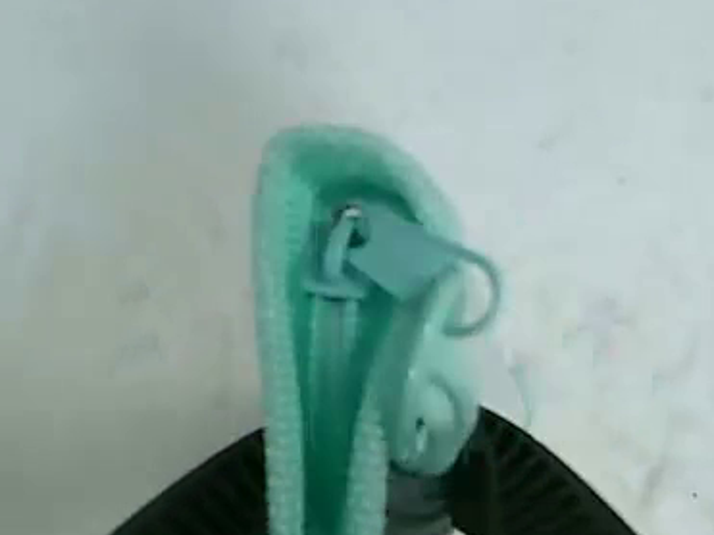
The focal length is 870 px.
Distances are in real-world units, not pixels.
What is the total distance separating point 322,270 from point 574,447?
7.22 inches

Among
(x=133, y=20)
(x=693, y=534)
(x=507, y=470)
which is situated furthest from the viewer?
(x=133, y=20)

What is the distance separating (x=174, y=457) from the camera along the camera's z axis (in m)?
0.31

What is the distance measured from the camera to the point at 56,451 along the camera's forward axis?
31.4 centimetres

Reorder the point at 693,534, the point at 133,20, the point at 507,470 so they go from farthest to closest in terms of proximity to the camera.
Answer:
the point at 133,20
the point at 693,534
the point at 507,470

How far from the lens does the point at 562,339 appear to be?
291mm

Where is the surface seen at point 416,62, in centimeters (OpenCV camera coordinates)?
(2.2, -7.4, 31.3)

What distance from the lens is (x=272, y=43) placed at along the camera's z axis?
323 millimetres

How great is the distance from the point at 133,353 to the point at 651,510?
0.19m

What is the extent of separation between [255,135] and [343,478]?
8.40 inches

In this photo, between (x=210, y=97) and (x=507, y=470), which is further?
(x=210, y=97)

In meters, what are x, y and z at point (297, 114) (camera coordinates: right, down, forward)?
(-0.021, -0.056, 0.318)

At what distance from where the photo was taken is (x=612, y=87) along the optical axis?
30.1 centimetres

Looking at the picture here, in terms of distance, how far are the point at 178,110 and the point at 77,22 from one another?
53mm

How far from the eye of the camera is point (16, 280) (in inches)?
12.83

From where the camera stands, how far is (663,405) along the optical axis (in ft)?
0.93

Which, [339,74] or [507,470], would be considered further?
[339,74]

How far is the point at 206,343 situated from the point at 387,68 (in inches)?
4.65

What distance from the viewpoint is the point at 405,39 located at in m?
0.32

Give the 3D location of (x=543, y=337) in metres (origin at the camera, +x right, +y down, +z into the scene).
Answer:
(0.064, 0.024, 0.292)

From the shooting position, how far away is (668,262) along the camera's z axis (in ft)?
0.95
